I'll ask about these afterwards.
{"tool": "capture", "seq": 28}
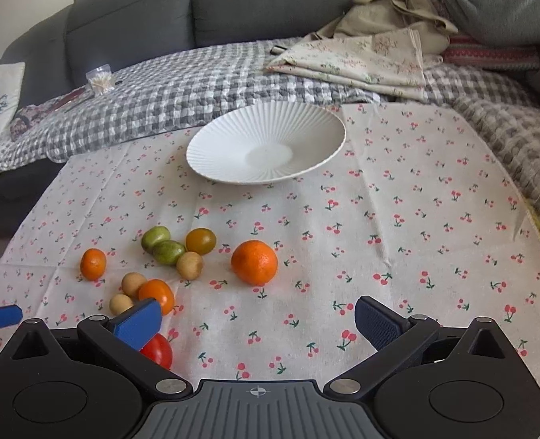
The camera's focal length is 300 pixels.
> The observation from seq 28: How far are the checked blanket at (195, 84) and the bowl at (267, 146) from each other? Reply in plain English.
I get 9.6 in.
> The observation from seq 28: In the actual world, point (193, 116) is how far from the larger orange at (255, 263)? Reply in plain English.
My estimate is 14.6 in.
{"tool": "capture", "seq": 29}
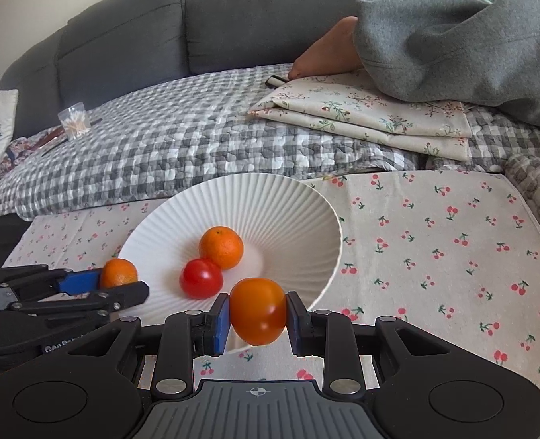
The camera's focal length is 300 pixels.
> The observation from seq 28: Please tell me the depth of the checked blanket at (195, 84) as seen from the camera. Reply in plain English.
Roughly 21.3 in.
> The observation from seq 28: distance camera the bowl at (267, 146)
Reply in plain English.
Its depth is about 17.0 in.
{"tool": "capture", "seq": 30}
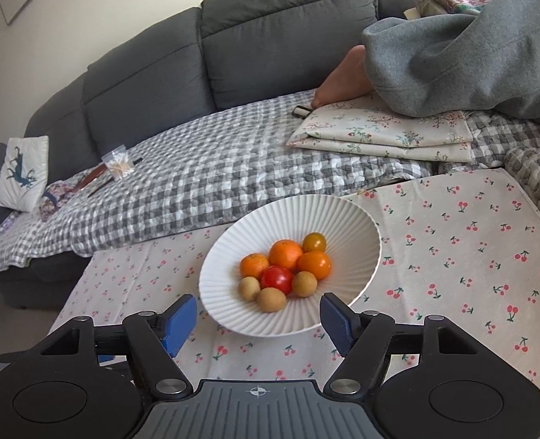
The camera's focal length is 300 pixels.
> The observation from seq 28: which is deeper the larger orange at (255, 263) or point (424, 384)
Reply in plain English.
The larger orange at (255, 263) sits farther back.
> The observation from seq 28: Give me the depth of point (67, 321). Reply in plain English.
Somewhere near 10.5 in.
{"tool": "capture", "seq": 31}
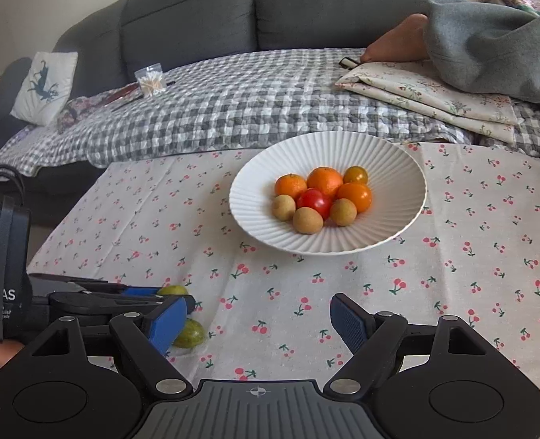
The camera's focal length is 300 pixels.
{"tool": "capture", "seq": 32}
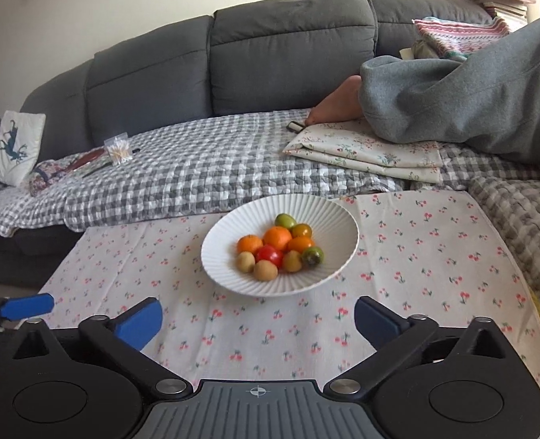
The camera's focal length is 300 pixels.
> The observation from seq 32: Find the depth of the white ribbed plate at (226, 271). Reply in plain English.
Its depth is about 14.9 in.
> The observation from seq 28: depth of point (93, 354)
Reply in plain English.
It's 2.8 in away.
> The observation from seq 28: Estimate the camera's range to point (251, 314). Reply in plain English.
It's 9.8 in away.
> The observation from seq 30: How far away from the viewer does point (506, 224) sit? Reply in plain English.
I'd estimate 10.6 in.
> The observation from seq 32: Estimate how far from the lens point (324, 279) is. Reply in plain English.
Roughly 12.5 in.
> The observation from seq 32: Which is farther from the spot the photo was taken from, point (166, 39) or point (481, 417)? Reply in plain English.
I'd go with point (166, 39).
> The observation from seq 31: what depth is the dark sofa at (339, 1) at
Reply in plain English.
That's 26.3 in.
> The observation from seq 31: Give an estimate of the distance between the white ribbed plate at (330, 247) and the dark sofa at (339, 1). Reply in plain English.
Somewhere around 31.1 in.
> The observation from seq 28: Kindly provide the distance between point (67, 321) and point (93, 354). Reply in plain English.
Roughly 10.8 in in a straight line.
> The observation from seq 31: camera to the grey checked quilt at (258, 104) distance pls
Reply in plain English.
It's about 18.7 in away.
